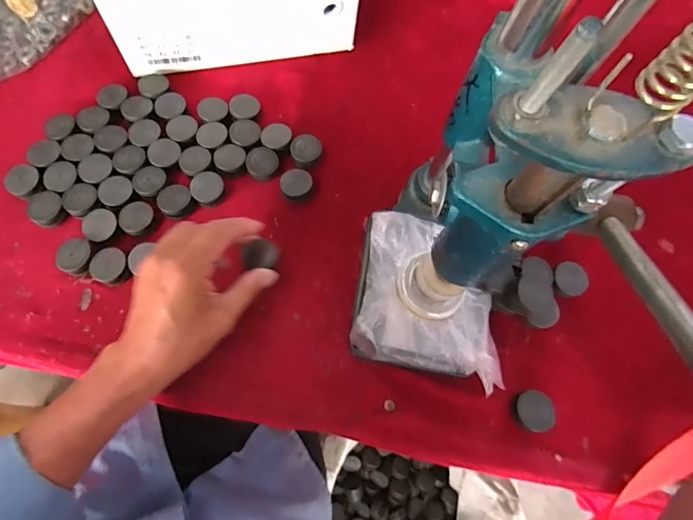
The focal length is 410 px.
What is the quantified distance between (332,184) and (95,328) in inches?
10.59

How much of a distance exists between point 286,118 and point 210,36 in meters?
0.122

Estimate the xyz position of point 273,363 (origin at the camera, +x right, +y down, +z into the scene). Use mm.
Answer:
(-67, 92, 373)

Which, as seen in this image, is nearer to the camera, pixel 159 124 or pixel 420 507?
pixel 159 124

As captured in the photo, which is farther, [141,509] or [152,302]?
[141,509]

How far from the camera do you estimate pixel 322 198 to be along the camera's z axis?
0.434m

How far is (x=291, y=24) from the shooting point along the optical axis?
1.478 feet

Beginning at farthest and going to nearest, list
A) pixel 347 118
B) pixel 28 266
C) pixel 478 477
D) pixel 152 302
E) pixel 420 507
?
pixel 420 507, pixel 478 477, pixel 347 118, pixel 28 266, pixel 152 302

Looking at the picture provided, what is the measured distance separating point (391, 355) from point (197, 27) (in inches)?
15.32

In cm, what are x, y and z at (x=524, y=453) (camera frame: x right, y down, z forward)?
(15.0, 16.4, 37.1)

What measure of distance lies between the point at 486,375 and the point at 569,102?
0.835 ft

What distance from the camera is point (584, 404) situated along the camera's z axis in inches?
15.15

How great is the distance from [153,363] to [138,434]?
0.176 meters

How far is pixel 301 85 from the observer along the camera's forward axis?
0.477 metres

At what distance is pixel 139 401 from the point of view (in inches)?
11.67

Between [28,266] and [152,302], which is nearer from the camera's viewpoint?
[152,302]

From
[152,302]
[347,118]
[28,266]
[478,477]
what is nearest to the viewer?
[152,302]

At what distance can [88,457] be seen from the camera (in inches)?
11.58

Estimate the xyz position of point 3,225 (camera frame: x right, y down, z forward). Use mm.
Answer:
(-339, -34, 387)

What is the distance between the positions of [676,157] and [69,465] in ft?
1.254

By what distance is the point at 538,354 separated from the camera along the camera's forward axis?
40.2cm

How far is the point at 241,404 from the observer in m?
0.362

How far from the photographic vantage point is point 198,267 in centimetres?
29.6
